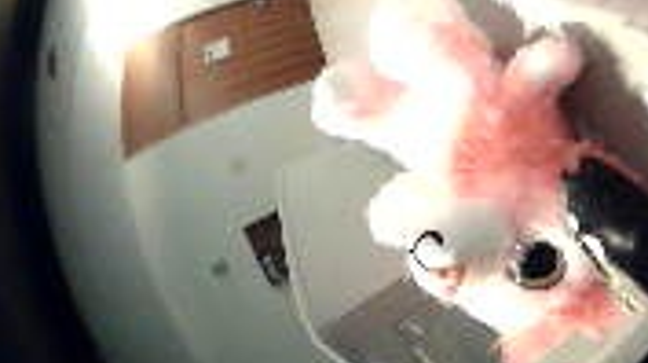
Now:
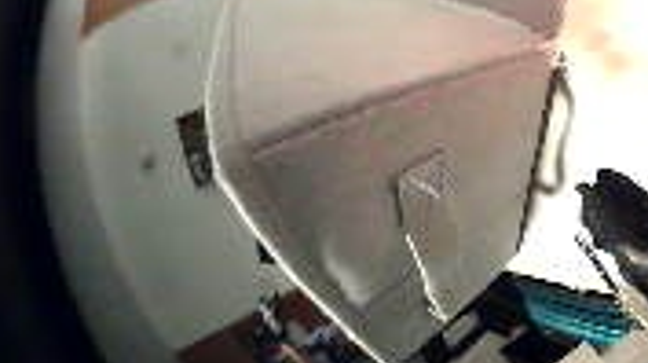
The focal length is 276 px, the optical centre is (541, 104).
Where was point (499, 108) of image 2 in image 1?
hidden
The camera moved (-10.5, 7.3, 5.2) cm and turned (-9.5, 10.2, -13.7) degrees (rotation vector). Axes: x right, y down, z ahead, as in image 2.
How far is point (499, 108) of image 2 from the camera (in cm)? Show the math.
In image 1: hidden, so can't triangulate
Depth ≈ 13.7 cm
